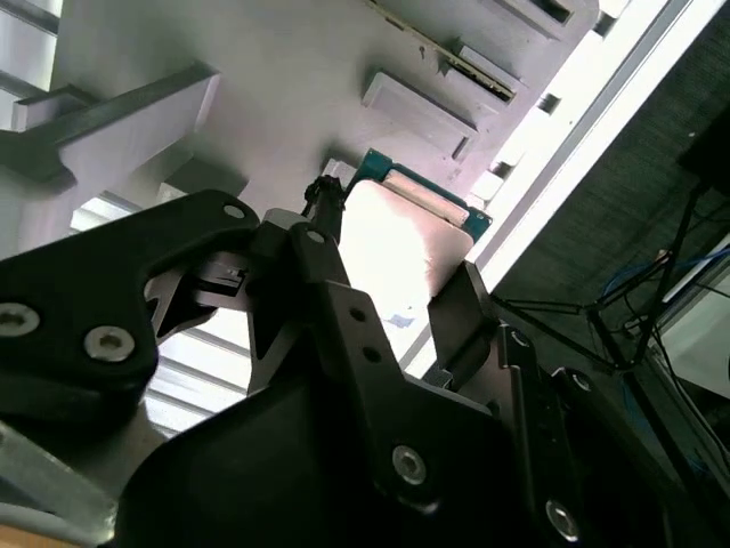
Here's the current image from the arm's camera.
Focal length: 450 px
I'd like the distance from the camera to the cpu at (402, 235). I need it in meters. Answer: 0.146m
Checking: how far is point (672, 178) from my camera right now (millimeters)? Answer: 1082mm
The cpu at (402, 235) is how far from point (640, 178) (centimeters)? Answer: 117.0cm
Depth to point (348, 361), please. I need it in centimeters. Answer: 7.6cm
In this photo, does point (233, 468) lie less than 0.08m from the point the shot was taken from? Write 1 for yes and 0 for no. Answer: 1
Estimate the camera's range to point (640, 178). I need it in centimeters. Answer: 108.8cm
